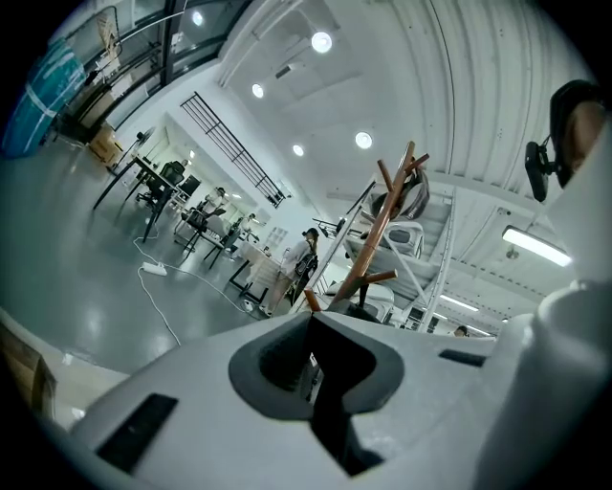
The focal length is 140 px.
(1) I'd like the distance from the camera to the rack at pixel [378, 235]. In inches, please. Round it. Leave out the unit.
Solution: 13
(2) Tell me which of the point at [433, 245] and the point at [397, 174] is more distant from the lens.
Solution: point at [433, 245]
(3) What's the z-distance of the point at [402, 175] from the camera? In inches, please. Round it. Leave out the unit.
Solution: 15
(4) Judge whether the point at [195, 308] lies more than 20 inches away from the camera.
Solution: Yes
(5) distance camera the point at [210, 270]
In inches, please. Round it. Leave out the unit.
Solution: 82
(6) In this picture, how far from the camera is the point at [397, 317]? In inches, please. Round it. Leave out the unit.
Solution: 50
